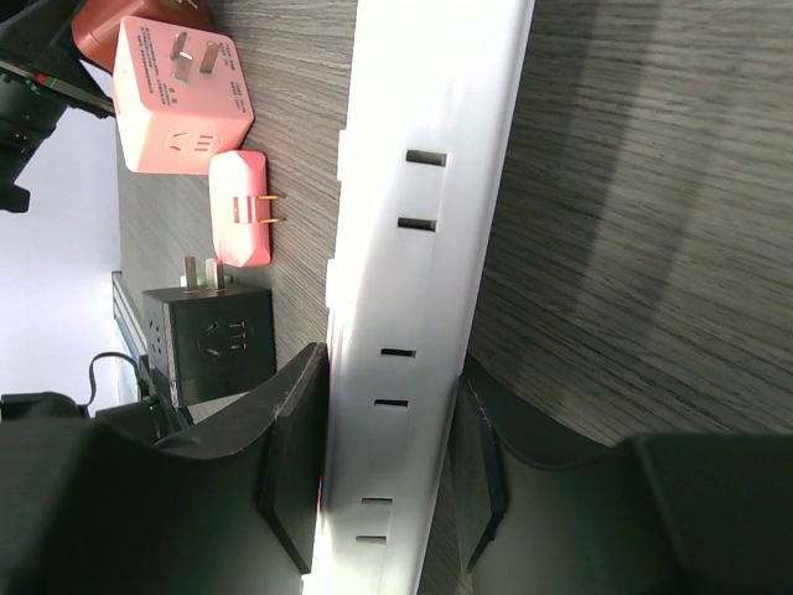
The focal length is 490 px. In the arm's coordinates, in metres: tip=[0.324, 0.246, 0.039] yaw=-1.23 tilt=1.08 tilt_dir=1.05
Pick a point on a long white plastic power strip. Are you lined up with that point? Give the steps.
Long white plastic power strip: pixel (421, 186)
Going straight down, the gripper lands at: (455, 342)
Error right in the picture ≈ 0.041 m (as if seen from straight overhead; perspective puts the point's pixel left of the landing spot)
Error up in the picture ≈ 0.046 m
Picture right, in the arm's axes = (cos(yaw), sin(yaw)) = (cos(-1.23), sin(-1.23)) = (0.334, -0.942)
Picture up, in the arm's axes = (-sin(yaw), cos(yaw)) = (0.942, 0.334)
Move = error right * picture right + error up * picture up = 0.041 * (0.334, -0.942) + 0.046 * (0.942, 0.334) = (0.057, -0.023) m
Target = tip + move = (0.324, 0.246) + (0.057, -0.023) = (0.381, 0.223) m
Length of the move = sqrt(0.057^2 + (-0.023)^2) = 0.061 m
Lined up (within 0.02 m)? 0.061 >= 0.02, so no
